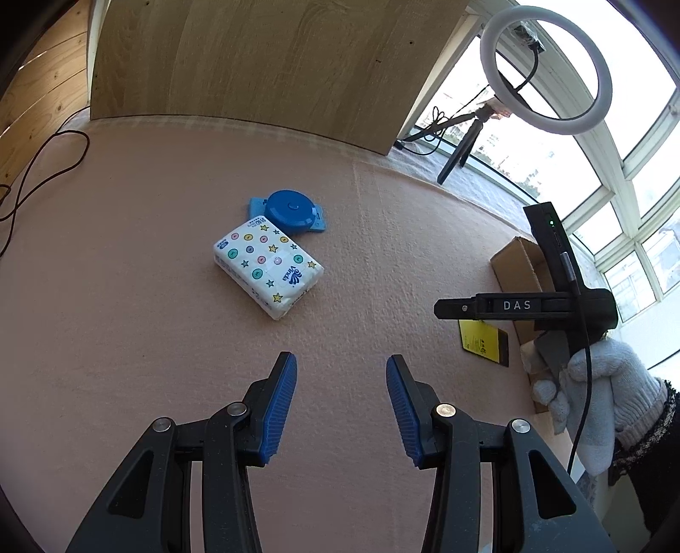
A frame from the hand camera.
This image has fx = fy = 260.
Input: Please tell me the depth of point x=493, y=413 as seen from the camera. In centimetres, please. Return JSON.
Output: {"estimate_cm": 23.1}
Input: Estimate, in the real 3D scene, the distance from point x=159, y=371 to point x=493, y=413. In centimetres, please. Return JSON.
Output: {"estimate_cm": 31.8}
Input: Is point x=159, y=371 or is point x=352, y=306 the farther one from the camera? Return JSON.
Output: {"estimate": "point x=352, y=306"}
